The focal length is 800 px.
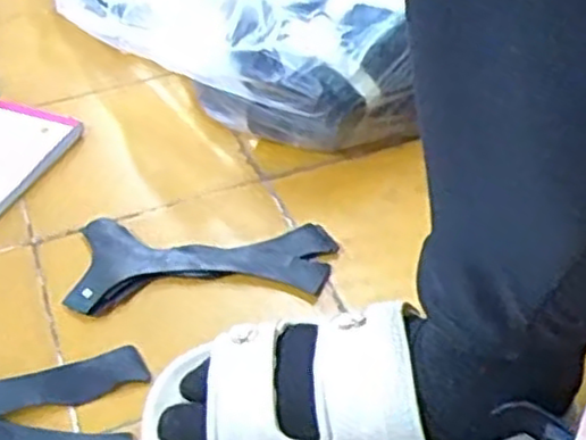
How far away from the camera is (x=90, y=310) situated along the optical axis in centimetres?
56.9

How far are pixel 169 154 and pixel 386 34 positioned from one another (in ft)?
0.710

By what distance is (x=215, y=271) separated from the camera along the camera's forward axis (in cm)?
59.7

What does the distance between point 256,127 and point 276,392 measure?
0.312 meters

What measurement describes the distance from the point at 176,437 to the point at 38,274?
0.220 m

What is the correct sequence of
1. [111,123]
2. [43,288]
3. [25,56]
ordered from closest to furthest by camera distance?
[43,288] < [111,123] < [25,56]

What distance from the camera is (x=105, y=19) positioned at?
0.814m

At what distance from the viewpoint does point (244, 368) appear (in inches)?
17.72

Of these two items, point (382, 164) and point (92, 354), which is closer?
point (92, 354)

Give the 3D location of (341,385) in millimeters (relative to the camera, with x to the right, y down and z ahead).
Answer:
(25, 88, 423)

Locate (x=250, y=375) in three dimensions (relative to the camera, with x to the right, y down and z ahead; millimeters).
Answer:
(-24, 88, 444)

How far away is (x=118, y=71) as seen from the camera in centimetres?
81.0

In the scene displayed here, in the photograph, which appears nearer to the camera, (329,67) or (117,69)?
(329,67)

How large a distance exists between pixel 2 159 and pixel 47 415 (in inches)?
10.60

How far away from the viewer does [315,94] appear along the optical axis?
64.3cm

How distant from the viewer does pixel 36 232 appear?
63.1 cm

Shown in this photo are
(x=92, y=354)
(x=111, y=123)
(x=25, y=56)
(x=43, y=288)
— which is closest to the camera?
(x=92, y=354)

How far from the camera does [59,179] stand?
2.271 ft

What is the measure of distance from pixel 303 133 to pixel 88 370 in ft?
0.872

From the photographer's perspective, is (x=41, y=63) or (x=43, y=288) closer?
(x=43, y=288)

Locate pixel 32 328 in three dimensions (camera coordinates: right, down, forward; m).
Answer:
(-0.191, 0.079, 0.566)

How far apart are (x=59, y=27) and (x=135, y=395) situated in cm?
55.0

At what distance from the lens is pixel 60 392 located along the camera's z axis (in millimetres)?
512
